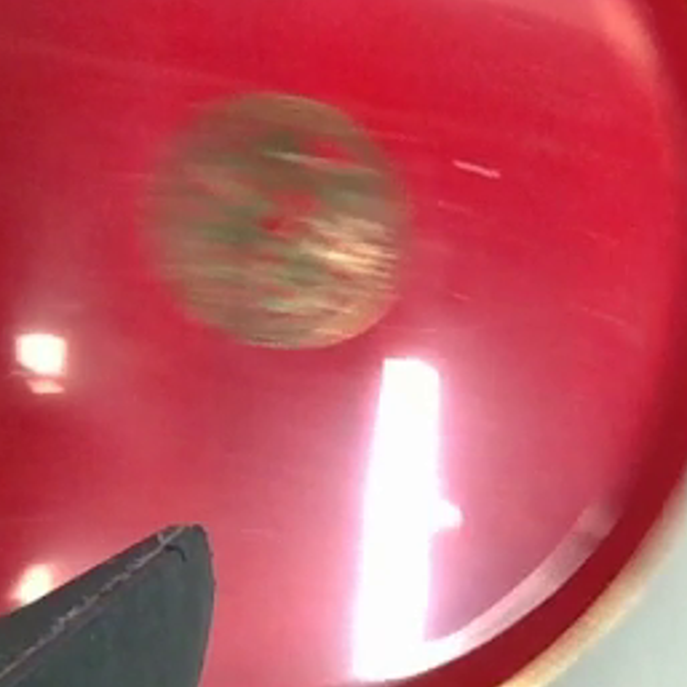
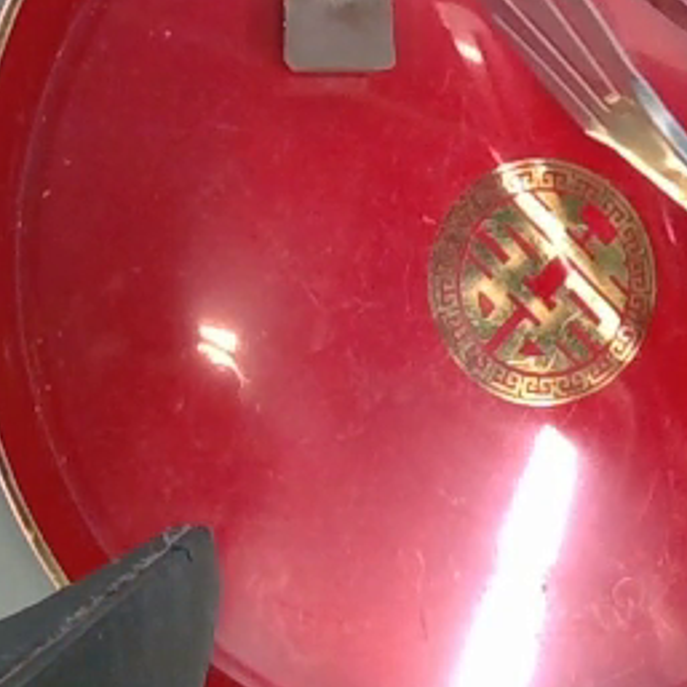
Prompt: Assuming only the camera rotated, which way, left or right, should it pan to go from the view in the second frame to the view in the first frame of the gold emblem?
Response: right

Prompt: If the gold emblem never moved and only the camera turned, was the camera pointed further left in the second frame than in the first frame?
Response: yes

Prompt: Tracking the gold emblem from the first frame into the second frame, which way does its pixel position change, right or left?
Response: right

